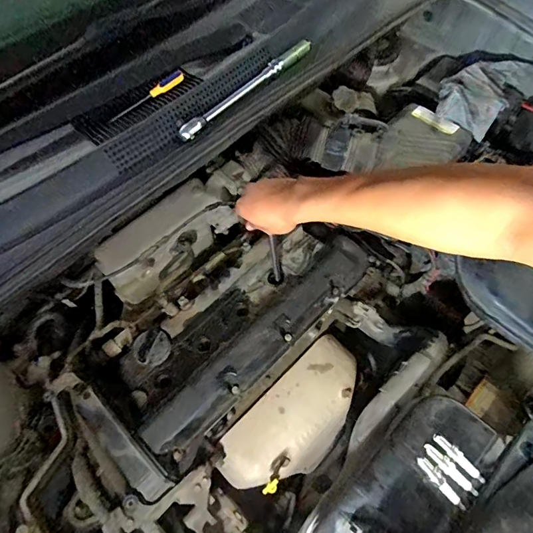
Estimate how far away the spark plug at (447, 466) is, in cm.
48.0
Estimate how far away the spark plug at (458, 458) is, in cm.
49.1
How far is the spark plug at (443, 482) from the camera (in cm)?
47.5
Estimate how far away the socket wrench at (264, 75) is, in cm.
66.7
